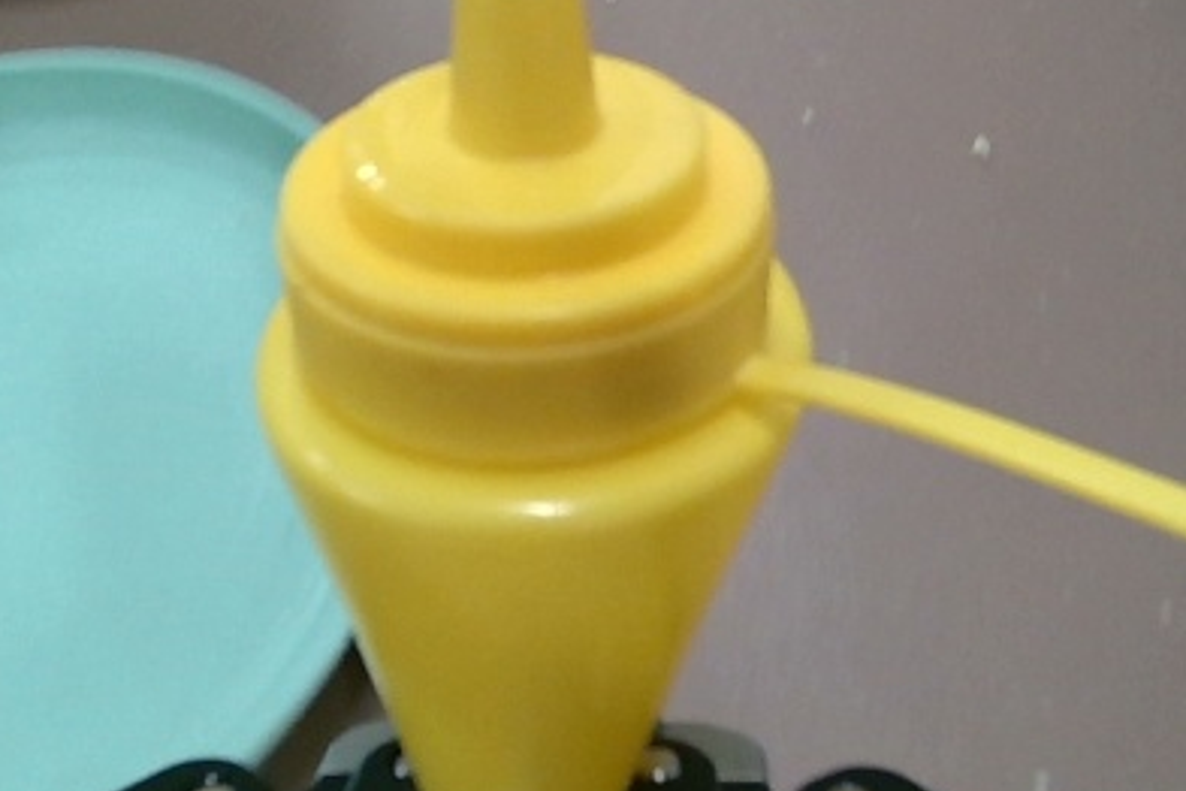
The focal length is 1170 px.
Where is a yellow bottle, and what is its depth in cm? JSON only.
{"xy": [538, 288], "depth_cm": 7.9}
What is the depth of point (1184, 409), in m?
0.268
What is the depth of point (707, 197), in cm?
8.5
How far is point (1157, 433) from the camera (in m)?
0.265
